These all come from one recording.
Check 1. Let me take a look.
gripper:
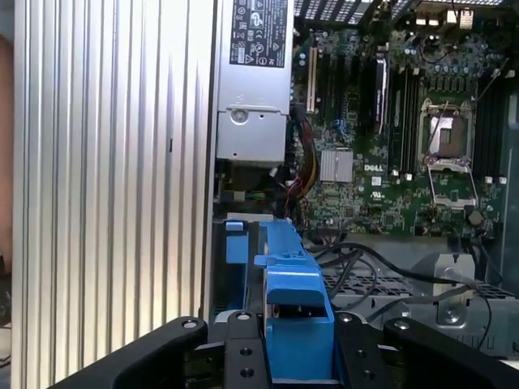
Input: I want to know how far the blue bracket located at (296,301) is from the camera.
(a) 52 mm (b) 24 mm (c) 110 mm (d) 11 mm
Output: c
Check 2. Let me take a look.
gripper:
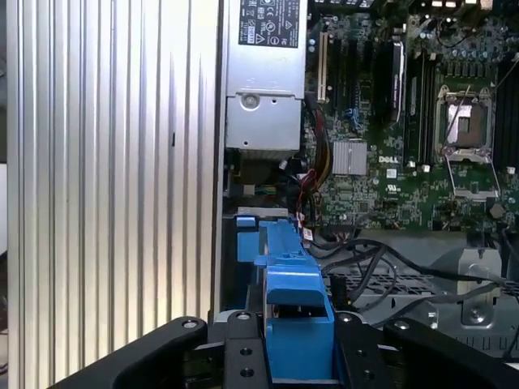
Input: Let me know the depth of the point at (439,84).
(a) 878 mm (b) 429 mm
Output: b
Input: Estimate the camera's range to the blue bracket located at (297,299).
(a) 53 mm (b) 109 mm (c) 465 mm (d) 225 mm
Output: b
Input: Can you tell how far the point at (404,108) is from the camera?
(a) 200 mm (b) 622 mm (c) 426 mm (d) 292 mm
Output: c
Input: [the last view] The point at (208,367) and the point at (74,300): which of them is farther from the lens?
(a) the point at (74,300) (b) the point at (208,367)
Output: a
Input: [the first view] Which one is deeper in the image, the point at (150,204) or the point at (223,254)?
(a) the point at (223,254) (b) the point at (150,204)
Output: b
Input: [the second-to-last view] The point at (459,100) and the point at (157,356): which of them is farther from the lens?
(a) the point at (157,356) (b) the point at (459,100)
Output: b
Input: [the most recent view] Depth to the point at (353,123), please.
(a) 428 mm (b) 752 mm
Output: a
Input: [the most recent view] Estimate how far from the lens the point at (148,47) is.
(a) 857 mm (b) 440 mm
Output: b
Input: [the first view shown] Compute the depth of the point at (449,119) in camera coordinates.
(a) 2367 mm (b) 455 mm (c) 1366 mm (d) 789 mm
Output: b
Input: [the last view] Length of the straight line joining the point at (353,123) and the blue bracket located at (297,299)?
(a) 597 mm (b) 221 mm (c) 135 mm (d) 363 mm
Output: d
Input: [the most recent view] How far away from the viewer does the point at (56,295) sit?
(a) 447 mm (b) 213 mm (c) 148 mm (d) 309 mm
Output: a
